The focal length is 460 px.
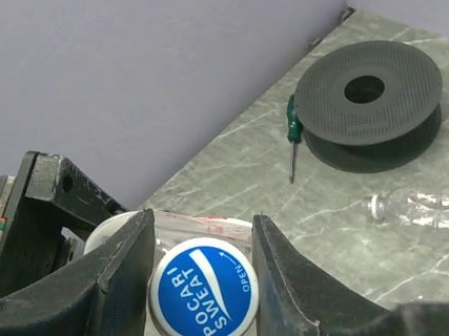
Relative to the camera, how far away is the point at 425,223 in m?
0.564

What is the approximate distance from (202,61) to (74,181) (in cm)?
54.5

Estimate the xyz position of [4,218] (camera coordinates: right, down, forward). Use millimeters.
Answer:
(-88, 20, 180)

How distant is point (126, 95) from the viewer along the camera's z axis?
65.8 centimetres

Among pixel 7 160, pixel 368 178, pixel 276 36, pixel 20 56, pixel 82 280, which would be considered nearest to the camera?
pixel 82 280

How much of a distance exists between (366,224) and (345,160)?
0.349 ft

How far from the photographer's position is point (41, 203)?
0.189 m

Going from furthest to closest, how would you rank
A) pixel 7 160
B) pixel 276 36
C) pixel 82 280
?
pixel 276 36 → pixel 7 160 → pixel 82 280

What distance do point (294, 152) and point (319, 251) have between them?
0.170 meters

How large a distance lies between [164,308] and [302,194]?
54.6 cm

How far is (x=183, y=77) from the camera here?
2.321ft

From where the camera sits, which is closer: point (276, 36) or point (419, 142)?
point (419, 142)

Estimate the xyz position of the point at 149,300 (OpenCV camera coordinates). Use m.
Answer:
(-0.020, 0.035, 0.119)

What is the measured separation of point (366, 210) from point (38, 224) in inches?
19.17

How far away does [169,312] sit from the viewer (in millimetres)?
117

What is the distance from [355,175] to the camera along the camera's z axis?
2.096 feet

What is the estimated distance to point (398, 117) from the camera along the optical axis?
590 mm

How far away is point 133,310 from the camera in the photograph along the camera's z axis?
0.112 metres

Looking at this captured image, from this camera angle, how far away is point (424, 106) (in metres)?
0.586

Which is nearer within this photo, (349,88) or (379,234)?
(379,234)

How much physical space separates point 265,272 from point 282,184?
57.6 cm

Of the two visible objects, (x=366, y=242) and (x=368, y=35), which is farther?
(x=368, y=35)

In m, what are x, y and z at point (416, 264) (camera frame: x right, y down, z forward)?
(0.226, 0.114, 0.539)
